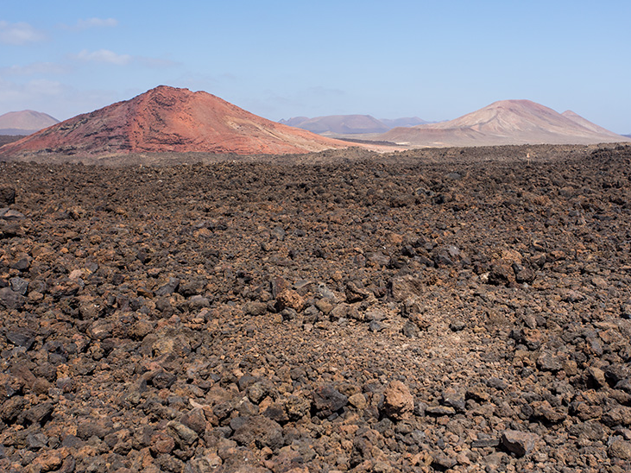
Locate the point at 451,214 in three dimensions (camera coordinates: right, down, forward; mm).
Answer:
(2272, -366, 7789)

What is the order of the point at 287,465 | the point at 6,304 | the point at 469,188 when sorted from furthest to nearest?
the point at 469,188, the point at 6,304, the point at 287,465

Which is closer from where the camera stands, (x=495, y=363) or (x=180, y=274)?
(x=495, y=363)

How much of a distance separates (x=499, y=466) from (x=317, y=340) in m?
1.91

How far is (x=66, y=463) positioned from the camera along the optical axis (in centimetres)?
306

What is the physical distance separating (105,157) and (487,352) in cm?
3149

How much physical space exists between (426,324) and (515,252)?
2220 millimetres

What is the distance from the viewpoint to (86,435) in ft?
11.0

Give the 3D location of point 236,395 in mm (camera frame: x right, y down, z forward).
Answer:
(-627, 1260, 3749)

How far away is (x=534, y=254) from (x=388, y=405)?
12.5 ft

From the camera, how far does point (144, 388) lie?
151 inches

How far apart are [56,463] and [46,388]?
92 cm

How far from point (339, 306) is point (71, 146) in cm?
3666

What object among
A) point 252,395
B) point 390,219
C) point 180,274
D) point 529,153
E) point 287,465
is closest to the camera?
point 287,465

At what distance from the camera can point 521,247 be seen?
6.44 meters

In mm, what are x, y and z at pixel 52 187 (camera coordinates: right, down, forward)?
(-5207, -966, 9480)

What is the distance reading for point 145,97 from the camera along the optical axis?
129 ft

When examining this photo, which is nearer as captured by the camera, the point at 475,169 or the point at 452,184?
the point at 452,184

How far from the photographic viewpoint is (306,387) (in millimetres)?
3810

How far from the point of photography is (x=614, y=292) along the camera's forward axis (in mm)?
5109

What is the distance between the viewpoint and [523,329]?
4.46 metres

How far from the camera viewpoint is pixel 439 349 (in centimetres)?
436

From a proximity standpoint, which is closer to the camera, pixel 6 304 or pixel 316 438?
pixel 316 438
